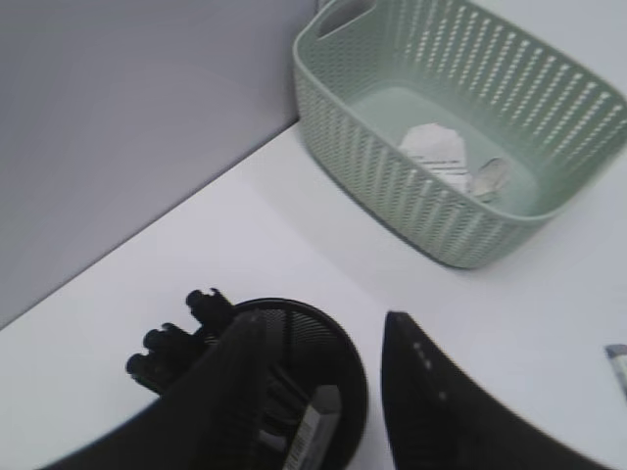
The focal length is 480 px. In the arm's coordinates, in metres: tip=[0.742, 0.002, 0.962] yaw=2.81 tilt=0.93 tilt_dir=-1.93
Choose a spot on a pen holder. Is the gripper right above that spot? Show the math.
Pen holder: at (338, 343)
Going straight down, the gripper lands at: (312, 421)
Gap right in the image ≈ 0.011 m
Gap up in the image ≈ 0.031 m
Image right, in the arm's axes = (cos(yaw), sin(yaw)) = (cos(2.81), sin(2.81)) = (-0.946, 0.326)
Image up, in the arm's axes = (-sin(yaw), cos(yaw)) = (-0.326, -0.946)
Move = gap right * image right + gap up * image up = 0.011 * (-0.946, 0.326) + 0.031 * (-0.326, -0.946) = (-0.021, -0.026) m
Target = tip + move = (0.742, 0.002) + (-0.021, -0.026) = (0.721, -0.024) m
Distance to move = sqrt((-0.021)^2 + (-0.026)^2) = 0.033 m
Lined up (within 0.02 m)? 0.033 >= 0.02, so no
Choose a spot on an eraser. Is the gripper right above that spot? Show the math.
Eraser: at (313, 431)
Going straight down, the gripper lands at: (312, 421)
Gap right in the image ≈ 0.001 m
Gap up in the image ≈ -0.003 m
Image right, in the arm's axes = (cos(yaw), sin(yaw)) = (cos(2.81), sin(2.81)) = (-0.946, 0.326)
Image up, in the arm's axes = (-sin(yaw), cos(yaw)) = (-0.326, -0.946)
Move = gap right * image right + gap up * image up = 0.001 * (-0.946, 0.326) + (-0.003) * (-0.326, -0.946) = (0.000, 0.003) m
Target = tip + move = (0.742, 0.002) + (0.000, 0.003) = (0.742, 0.005) m
Distance to move = sqrt(0.000^2 + 0.003^2) = 0.003 m
Lined up (within 0.02 m)? 0.003 < 0.02, so yes
